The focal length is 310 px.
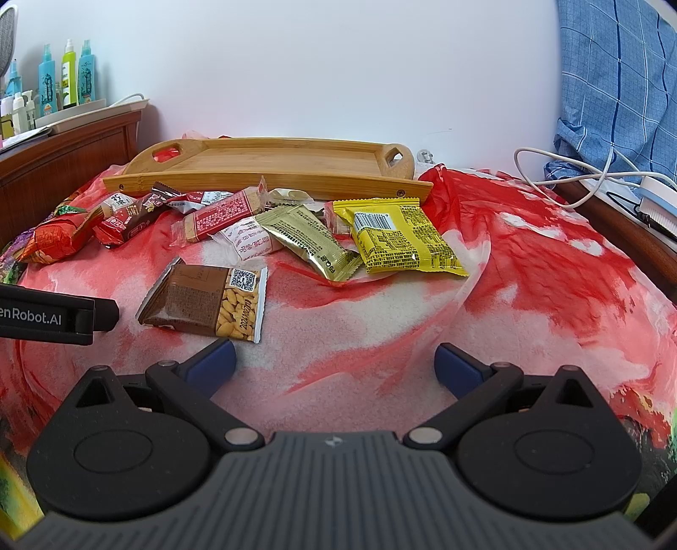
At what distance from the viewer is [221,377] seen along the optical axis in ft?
0.39

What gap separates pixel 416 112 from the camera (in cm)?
59.9

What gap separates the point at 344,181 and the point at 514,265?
0.17 m

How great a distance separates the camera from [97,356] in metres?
0.13

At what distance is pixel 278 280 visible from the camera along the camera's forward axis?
0.634ft

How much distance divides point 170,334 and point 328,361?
0.288ft

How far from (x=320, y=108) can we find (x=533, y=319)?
0.60 m

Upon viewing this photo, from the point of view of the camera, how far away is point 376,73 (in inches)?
22.13

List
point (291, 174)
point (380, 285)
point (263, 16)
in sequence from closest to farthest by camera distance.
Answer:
point (380, 285)
point (291, 174)
point (263, 16)

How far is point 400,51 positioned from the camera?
53.1cm

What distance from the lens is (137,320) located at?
0.484 ft

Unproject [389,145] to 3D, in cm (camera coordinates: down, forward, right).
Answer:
(-19.5, 47.0, 8.6)

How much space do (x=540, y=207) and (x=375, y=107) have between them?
0.39 m

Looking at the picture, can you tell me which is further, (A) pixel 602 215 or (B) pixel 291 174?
(A) pixel 602 215

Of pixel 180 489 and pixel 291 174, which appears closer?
pixel 180 489

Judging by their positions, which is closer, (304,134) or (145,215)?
(145,215)

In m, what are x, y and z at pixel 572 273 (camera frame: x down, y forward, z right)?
(0.004, 0.229, 0.216)

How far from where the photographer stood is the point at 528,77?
1.684 ft

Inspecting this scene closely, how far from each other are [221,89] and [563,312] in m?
0.73

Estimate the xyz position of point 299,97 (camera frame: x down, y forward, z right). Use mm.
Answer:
(-365, 600, -74)

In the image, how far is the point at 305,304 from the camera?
0.591 ft

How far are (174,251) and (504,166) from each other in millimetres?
705

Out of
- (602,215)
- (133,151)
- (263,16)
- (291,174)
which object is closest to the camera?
(291,174)
